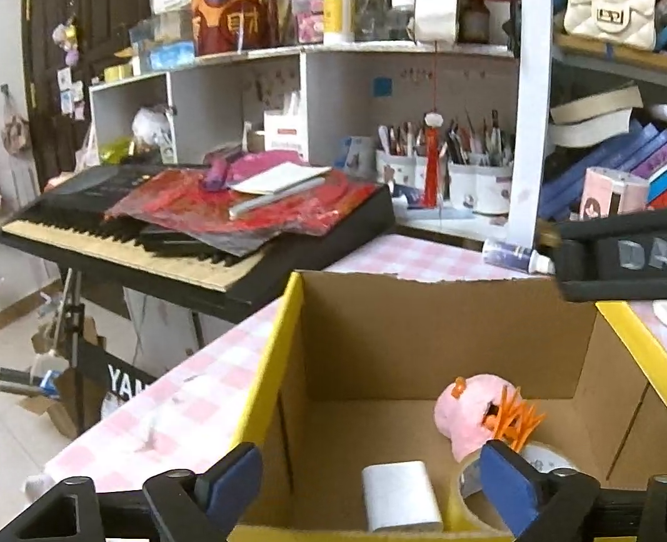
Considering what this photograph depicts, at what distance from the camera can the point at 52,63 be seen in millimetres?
1707

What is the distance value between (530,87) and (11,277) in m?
2.480

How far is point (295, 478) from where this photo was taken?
301 millimetres

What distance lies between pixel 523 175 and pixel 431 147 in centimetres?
13.8

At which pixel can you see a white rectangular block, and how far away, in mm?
(401, 497), 252 mm

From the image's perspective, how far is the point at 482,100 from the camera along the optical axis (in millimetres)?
858

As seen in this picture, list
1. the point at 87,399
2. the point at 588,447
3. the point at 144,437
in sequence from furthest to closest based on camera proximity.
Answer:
the point at 87,399 > the point at 144,437 > the point at 588,447

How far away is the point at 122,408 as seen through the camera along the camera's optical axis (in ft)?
1.230

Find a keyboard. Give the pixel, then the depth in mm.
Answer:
[152, 258], 660 mm

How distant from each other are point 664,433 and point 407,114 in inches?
34.10

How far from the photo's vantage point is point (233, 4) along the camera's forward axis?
2.597 feet

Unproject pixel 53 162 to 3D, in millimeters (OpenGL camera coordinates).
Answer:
(-1389, 579, -1983)

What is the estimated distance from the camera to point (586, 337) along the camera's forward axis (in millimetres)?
330

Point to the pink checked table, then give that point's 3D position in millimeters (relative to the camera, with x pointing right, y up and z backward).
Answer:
(171, 412), at (-140, -117, -369)

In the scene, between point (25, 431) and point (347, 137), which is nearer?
point (347, 137)

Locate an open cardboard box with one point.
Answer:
(302, 356)

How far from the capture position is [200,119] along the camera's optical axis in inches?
42.94

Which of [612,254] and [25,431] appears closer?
[612,254]

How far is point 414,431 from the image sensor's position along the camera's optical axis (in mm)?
341

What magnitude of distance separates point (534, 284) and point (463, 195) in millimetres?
541

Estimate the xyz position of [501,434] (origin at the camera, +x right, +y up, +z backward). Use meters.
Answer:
(0.103, -0.099, -0.260)
